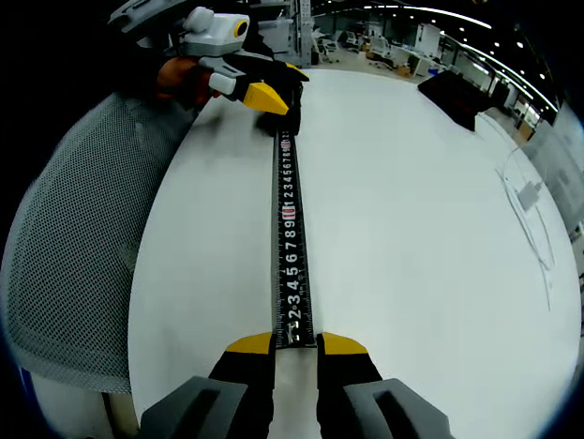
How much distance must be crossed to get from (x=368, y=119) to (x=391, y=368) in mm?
318

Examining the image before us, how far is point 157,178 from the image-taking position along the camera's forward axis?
0.768 feet

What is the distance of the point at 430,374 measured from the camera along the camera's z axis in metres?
0.09

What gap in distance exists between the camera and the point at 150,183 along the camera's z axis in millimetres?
220

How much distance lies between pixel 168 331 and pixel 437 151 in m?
0.39

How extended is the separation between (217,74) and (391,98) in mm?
346

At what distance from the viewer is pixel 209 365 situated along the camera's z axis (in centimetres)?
10.9

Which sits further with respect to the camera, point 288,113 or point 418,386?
point 288,113

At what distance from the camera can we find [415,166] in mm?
210

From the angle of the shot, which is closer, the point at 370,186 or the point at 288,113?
the point at 370,186

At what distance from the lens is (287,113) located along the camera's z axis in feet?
0.74

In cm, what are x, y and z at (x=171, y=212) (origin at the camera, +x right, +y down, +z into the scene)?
(-13.1, -1.0, 18.7)

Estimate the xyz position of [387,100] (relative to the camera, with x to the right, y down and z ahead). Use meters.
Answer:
(0.191, -0.247, 0.320)

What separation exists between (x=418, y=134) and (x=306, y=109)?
185 millimetres

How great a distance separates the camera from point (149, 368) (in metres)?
0.10

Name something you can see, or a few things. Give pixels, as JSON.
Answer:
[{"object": "numbered blade", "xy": [290, 212]}]

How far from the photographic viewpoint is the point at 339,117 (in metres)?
0.27

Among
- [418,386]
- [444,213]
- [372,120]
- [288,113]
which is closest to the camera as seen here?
[418,386]
